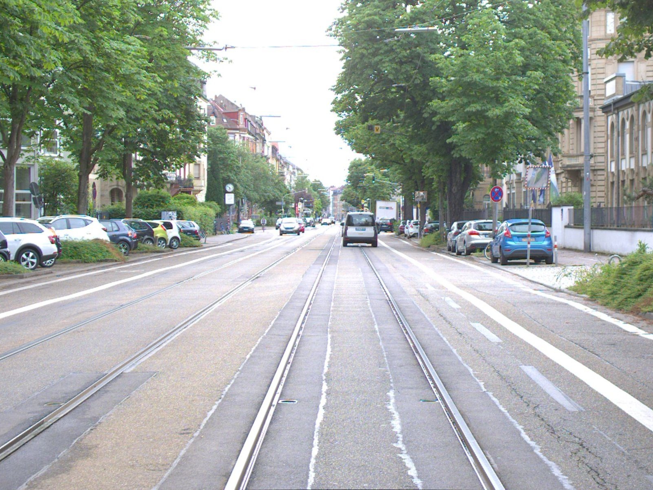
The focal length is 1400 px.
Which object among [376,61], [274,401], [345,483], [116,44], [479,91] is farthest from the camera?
[376,61]

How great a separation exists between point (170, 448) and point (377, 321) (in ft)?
35.5

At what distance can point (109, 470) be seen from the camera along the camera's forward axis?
8.46 metres

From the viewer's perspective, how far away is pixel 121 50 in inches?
1791

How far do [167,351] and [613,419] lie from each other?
6472 millimetres

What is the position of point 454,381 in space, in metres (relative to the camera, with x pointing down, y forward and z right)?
(1.27, 13.06, 1.20)

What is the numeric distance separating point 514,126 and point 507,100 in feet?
4.14

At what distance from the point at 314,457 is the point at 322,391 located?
3495mm

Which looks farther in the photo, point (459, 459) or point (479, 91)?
point (479, 91)

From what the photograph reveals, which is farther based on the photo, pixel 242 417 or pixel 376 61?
pixel 376 61

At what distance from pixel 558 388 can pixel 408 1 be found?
180 ft

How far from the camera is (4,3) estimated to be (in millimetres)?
27249

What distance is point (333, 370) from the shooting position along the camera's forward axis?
14.0 meters

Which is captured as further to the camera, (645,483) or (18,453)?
(18,453)

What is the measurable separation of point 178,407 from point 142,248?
4284cm

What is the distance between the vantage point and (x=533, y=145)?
6420cm

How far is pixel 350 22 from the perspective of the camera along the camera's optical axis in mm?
68085

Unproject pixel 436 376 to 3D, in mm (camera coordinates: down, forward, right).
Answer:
(1277, 13651, 1079)

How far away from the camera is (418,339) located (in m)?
17.5

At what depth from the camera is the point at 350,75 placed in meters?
74.4

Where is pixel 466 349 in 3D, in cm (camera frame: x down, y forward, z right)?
(120, 1612, 161)

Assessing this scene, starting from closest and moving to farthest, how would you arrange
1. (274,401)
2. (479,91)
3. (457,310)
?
(274,401)
(457,310)
(479,91)

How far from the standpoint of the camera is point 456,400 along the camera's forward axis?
1179cm
